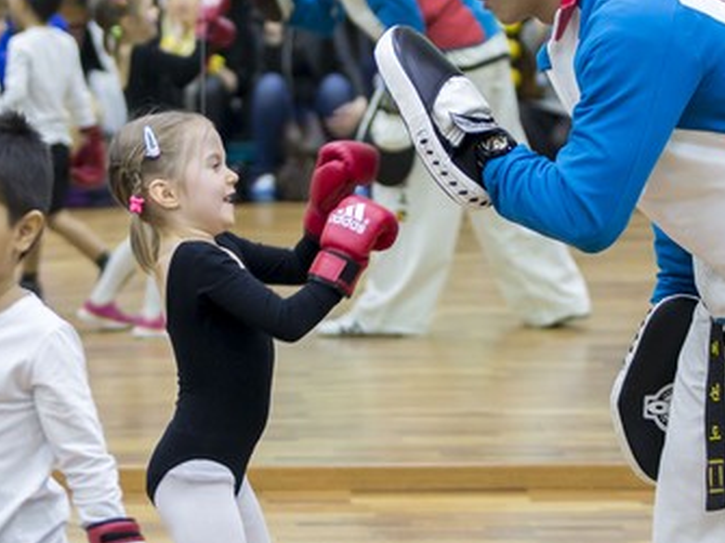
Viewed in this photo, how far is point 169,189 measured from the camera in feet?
11.2

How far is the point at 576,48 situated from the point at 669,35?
176 mm

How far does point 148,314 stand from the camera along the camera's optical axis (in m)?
7.55

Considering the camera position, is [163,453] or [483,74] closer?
[163,453]

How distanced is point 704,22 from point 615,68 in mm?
175

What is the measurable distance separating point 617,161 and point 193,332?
0.66 meters

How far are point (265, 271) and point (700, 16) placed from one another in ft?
2.45

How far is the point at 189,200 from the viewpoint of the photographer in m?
3.40

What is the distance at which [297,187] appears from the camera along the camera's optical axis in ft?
30.7

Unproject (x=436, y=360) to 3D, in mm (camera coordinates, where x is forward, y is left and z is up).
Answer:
(7118, -224, -271)

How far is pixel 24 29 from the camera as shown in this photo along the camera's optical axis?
7423 mm

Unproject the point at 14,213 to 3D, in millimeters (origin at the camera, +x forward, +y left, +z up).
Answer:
(2898, 434, 73)

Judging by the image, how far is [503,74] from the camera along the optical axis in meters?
7.50

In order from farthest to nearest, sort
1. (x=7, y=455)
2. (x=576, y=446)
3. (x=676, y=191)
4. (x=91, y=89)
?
(x=91, y=89), (x=576, y=446), (x=676, y=191), (x=7, y=455)

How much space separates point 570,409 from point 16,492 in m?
3.58

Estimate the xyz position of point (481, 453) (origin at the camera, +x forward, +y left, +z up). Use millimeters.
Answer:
(5818, -297, -453)

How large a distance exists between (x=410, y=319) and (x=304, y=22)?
101 cm

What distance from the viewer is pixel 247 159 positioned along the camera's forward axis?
9.04 m

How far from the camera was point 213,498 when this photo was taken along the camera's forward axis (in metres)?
3.38

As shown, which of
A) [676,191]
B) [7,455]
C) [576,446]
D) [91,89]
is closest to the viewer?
[7,455]

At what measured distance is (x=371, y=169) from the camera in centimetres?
338

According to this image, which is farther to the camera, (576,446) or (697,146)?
(576,446)
